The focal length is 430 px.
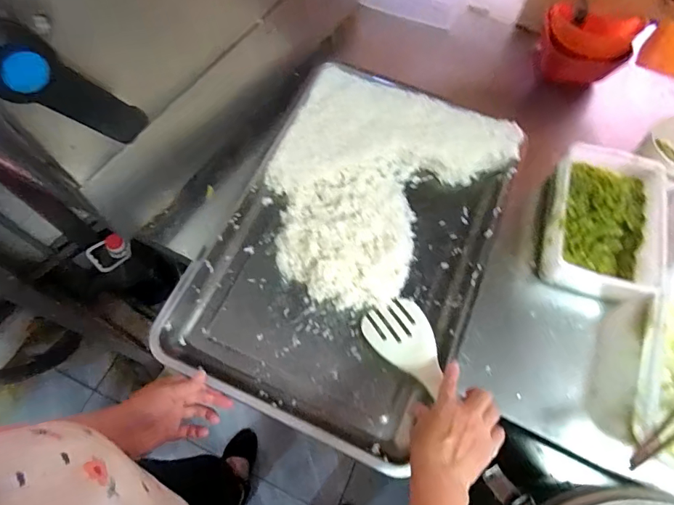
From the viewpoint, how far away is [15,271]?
1.174m

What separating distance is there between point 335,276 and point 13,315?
1.108m

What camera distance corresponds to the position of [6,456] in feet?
0.736

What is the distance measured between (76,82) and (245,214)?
13.60 inches

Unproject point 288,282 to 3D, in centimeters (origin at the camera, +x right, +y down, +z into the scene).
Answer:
(-7.4, 4.6, 64.9)

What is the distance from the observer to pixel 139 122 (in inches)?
16.55

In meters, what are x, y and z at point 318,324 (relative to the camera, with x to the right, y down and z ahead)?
(-0.028, 0.107, 0.630)

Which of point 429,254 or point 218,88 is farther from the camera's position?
point 429,254

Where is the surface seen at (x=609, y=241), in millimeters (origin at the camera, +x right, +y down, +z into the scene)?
(435, -17, 702)

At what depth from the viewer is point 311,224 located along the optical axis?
0.664 metres

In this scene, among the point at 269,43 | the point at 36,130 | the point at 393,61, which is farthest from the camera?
the point at 393,61

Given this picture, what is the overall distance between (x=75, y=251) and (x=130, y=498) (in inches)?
49.06

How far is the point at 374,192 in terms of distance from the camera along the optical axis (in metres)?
0.705

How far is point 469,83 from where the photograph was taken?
3.363ft

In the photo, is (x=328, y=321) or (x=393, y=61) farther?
(x=393, y=61)

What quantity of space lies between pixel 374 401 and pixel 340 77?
55.7cm

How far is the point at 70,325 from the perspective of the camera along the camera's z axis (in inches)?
49.72

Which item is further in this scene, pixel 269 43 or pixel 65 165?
pixel 269 43

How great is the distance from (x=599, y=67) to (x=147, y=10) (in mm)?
788

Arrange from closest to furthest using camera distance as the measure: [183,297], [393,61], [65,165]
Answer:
[65,165], [183,297], [393,61]

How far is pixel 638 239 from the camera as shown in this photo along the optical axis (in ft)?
2.305

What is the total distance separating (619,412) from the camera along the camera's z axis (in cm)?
62.4

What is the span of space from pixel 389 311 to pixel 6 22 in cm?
52.4
